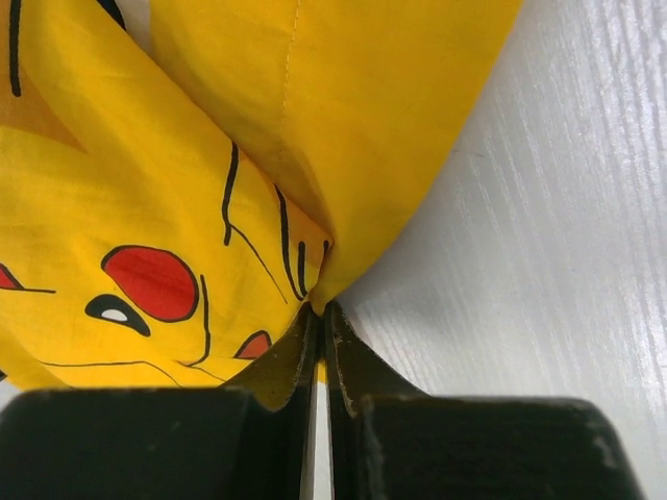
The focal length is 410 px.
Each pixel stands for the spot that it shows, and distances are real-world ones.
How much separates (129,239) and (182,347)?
0.179 ft

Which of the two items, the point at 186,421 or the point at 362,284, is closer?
the point at 186,421

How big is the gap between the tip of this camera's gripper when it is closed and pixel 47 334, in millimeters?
135

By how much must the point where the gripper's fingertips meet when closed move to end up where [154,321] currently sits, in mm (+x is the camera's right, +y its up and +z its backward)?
(-67, -7, -12)

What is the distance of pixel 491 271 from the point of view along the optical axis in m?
0.114

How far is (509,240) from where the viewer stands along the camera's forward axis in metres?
0.107

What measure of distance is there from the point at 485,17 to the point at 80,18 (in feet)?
0.310

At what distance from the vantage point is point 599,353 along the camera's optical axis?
0.391ft

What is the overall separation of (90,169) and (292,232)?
66mm

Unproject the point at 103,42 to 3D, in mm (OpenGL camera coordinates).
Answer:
(-58, 53, -101)

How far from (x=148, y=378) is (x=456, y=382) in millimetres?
145

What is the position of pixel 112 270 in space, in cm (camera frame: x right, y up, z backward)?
(-8.0, -0.6, -14.7)

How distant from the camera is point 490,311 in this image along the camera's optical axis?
123 mm

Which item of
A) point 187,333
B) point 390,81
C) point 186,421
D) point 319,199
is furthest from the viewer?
point 187,333

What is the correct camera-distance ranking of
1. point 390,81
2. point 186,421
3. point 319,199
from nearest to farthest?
point 186,421 < point 390,81 < point 319,199

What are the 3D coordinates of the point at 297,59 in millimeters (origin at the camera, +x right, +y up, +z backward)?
(-8, 46, -96)

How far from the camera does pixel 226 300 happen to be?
0.144m

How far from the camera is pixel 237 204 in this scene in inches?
4.65

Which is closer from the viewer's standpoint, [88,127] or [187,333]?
[88,127]

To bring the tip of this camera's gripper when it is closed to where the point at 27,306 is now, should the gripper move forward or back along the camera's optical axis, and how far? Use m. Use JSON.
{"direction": "forward", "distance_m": 0.024}

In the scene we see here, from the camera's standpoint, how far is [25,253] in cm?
15.2

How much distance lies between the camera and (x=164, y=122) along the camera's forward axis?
109 millimetres

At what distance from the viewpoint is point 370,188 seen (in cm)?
10.8

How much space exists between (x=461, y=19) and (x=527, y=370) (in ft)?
0.346

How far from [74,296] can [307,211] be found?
0.370 ft

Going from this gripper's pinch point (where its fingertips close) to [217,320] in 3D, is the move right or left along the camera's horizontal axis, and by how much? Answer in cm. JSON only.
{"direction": "left", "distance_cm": 3.9}

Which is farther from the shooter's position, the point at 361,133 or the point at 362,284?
the point at 362,284
